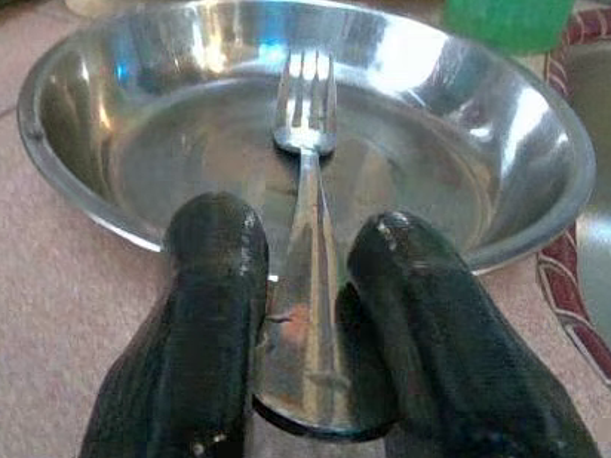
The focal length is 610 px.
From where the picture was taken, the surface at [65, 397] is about 0.123 m away.
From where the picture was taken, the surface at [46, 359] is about 0.130 m away.
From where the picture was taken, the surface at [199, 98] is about 0.213 m away.
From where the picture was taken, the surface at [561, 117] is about 0.183 m away.
